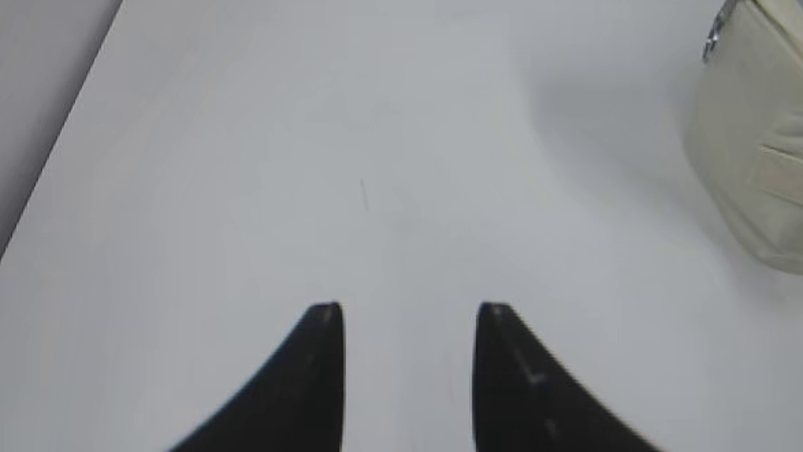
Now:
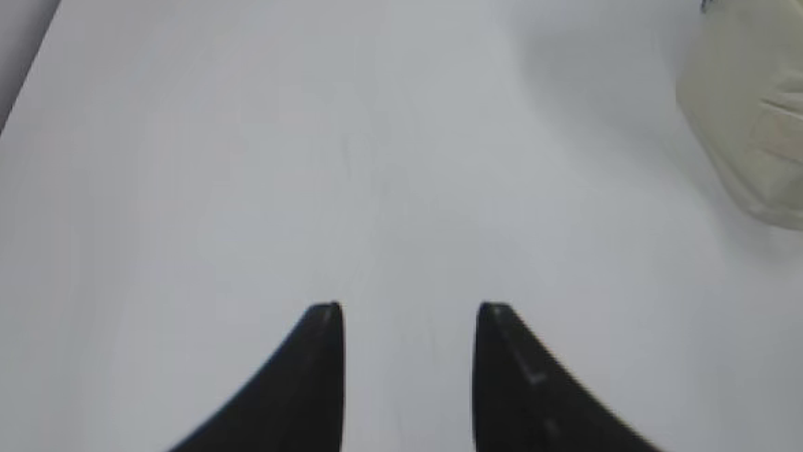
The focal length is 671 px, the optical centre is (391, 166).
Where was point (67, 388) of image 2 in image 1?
[86, 422]
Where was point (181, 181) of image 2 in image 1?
[202, 223]
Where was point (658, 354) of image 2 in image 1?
[669, 395]
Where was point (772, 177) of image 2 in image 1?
[777, 220]
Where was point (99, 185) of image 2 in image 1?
[124, 227]
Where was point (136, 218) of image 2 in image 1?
[158, 258]
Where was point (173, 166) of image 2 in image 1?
[194, 209]
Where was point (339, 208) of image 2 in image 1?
[354, 250]
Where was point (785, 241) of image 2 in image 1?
[795, 285]
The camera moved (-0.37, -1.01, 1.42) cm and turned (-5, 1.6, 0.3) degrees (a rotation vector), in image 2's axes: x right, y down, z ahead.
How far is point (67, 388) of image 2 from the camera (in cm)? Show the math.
In image 1: (86, 422)
Lens distortion: small
Without the rotation = (86, 422) rotated by (5, -1.6, -0.3) degrees = (74, 361)
Disparity in y = 361 − 388 = -27 px
Pixels from centre = 361 − 166 = 195 px
Depth = (focal length × move down − pixels from centre × move ahead) ÷ disparity = (671 × (-1.01) − 195 × 1.42) ÷ (-27) = (-677.71 − 276.9) ÷ (-27) = -954.61 ÷ (-27) = 35.4 cm
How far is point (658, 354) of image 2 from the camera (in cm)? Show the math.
In image 1: (669, 395)
Lens distortion: small
Without the rotation = (669, 395) rotated by (5, -1.6, -0.3) degrees = (642, 328)
Disparity in y = 328 − 354 = -26 px
Pixels from centre = 328 − 166 = 162 px
Depth = (focal length × move down − pixels from centre × move ahead) ÷ disparity = (671 × (-1.01) − 162 × 1.42) ÷ (-26) = (-677.71 − 230.04) ÷ (-26) = -907.75 ÷ (-26) = 34.9 cm
